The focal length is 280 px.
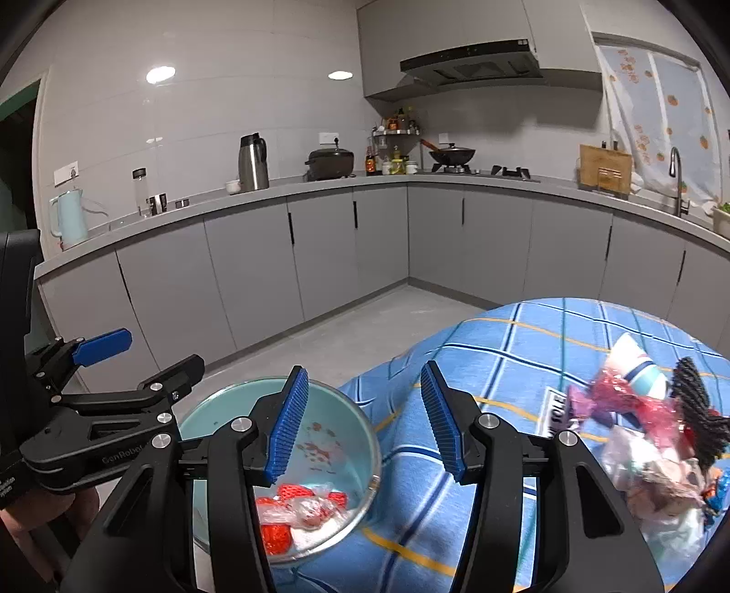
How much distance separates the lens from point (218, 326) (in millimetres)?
1148

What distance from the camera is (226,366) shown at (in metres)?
1.240

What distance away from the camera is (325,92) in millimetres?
1655

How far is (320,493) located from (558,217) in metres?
1.407

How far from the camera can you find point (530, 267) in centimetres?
127.2

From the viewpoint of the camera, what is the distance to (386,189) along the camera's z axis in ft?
5.222

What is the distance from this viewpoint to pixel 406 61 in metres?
1.355

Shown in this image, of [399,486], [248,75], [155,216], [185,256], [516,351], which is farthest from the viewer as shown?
[248,75]

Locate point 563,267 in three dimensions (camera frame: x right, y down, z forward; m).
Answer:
(0.999, -0.157, 1.129)

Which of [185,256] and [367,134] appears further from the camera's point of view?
[367,134]

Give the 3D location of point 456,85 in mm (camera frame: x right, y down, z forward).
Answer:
(708, -1596, 1569)

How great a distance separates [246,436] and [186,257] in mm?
1129

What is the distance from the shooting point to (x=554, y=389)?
0.235 m

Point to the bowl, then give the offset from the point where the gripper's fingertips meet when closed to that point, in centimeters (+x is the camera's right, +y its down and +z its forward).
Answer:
(361, 438), offset (-0.1, 10.3, 12.9)

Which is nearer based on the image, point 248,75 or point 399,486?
point 399,486

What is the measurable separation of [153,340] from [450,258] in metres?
1.636

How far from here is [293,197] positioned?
121.2 centimetres

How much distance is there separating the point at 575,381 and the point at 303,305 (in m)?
1.322
